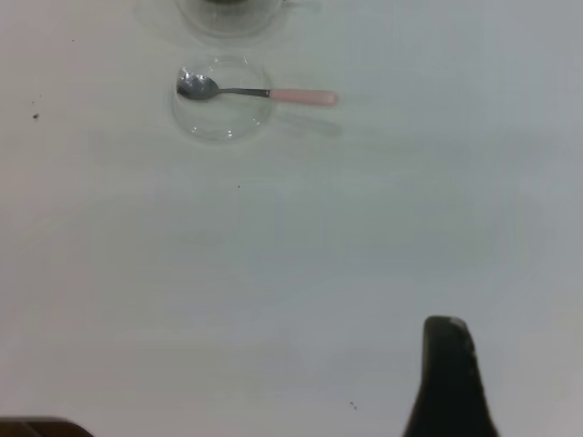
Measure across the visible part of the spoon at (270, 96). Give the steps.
True size ~ 13.3 cm
Opposite edges: (177, 84), (332, 105)
Size in pixels = sqrt((332 - 177)**2 + (105 - 84)**2) = 156 px
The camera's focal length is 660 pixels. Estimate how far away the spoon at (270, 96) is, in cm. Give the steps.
Depth = focal length * true size / size in pixels = 660 * 13.3 / 156 = 56.3 cm
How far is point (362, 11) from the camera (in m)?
0.601
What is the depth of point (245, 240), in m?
0.495
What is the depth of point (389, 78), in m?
0.565
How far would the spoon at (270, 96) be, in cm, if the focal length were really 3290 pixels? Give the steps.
Depth = focal length * true size / size in pixels = 3290 * 13.3 / 156 = 280.5 cm
